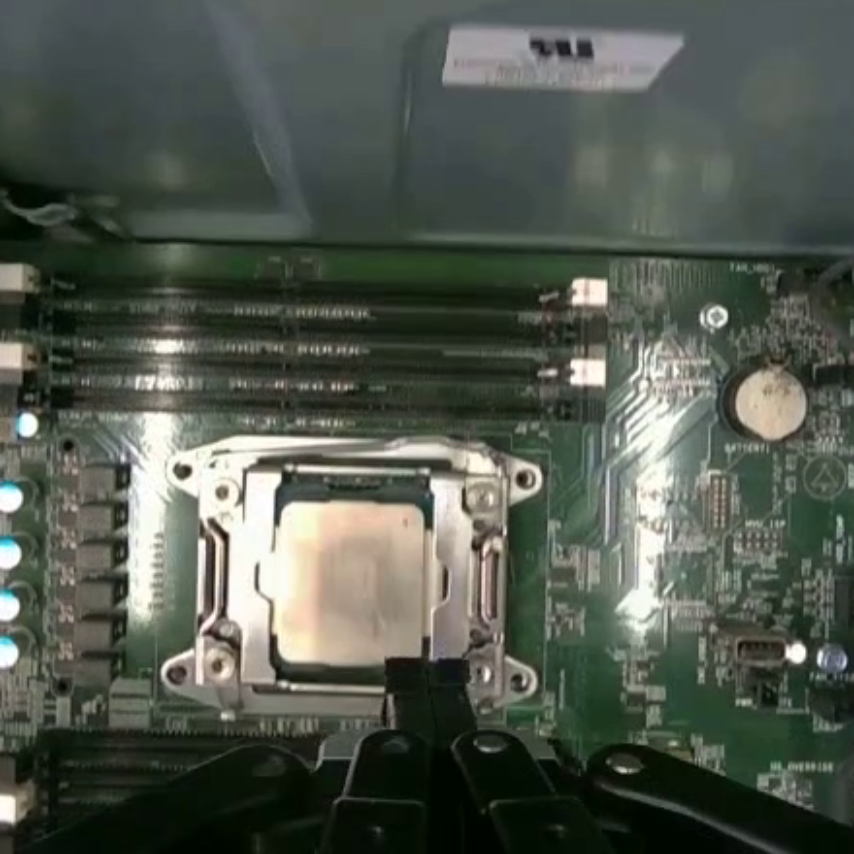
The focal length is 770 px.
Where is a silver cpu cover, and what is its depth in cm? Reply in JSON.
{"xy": [352, 554], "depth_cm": 20.4}
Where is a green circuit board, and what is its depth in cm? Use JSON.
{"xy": [680, 534], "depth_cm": 21.3}
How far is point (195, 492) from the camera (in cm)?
21.0
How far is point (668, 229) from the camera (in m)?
0.195
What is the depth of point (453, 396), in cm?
21.1
